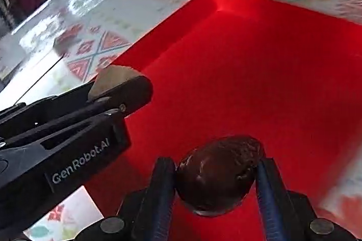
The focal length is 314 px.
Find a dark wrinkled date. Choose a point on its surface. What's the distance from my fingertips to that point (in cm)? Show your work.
Where the fingertips would meet: pixel (214, 171), depth ≈ 12.9 cm
Dark wrinkled date: pixel (220, 174), depth ≈ 10.7 cm
Forward = object depth - fingertip depth = 10.7 - 12.9 = -2.2 cm
Right of the fingertips ≈ 0.2 cm
Down from the fingertips ≈ -0.5 cm
Distance = √(forward² + right² + down²) = √((-2.2)² + 0.2² + (-0.5)²) = 2.3 cm
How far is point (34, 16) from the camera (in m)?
0.656
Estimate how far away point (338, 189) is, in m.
0.183
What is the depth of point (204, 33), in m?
0.346
